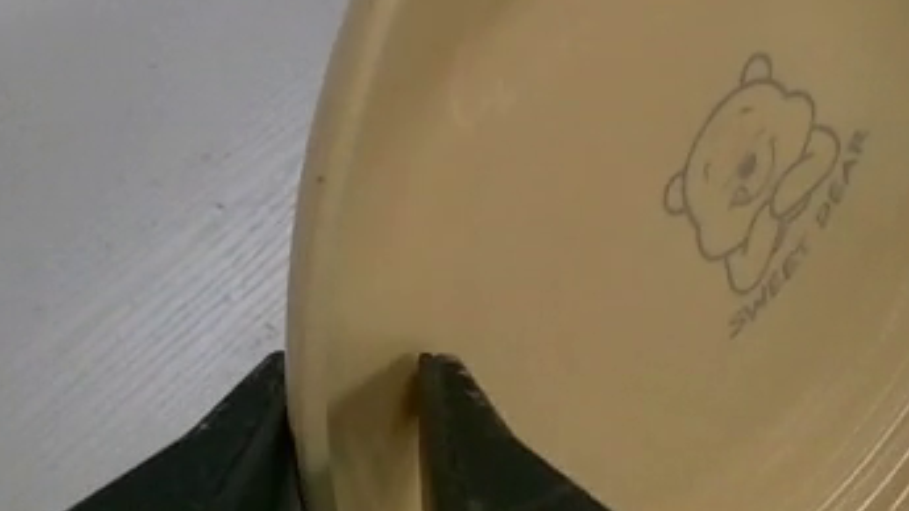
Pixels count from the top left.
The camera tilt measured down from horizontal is 67 degrees.
